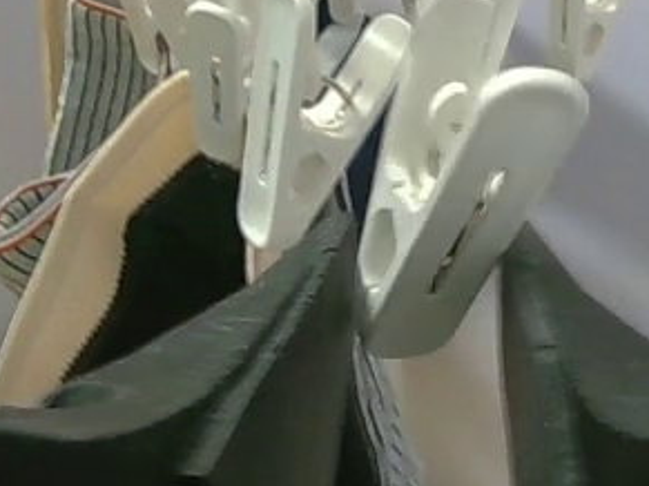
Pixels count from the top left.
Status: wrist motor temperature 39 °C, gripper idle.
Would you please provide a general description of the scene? Several white plastic clothes pegs hang close to the camera, with dark fabric held beneath them. Behind them are other fabrics, including a cream-edged dark item and striped cloth. A pale, plain surface is visible in the background.
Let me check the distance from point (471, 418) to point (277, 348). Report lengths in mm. They're about 459 millimetres apart.
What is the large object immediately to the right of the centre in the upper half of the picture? A white plastic clothes peg.
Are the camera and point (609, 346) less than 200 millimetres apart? Yes.
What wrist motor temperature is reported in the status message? 39 °C
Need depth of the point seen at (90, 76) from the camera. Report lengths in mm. Roughly 349 millimetres.
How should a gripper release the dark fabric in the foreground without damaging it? Squeeze the peg open first.
